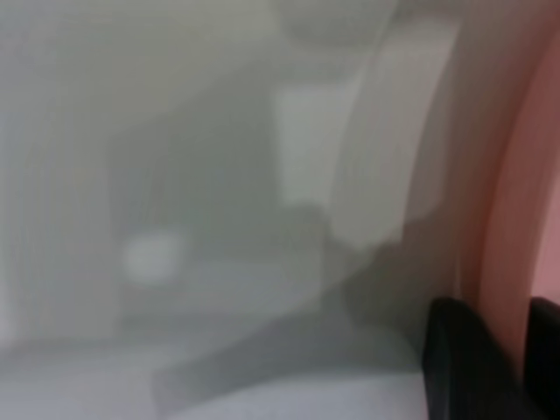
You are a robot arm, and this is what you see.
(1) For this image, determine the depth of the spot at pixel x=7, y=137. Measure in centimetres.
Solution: ~9.6cm.
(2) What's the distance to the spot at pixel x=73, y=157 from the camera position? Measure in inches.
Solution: ~3.9in.
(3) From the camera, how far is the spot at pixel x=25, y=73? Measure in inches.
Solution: ~3.7in.
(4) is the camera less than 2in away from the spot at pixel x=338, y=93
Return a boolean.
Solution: False
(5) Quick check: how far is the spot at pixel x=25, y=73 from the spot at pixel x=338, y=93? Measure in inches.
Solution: ~2.3in.
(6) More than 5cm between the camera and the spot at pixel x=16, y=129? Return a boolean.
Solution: True
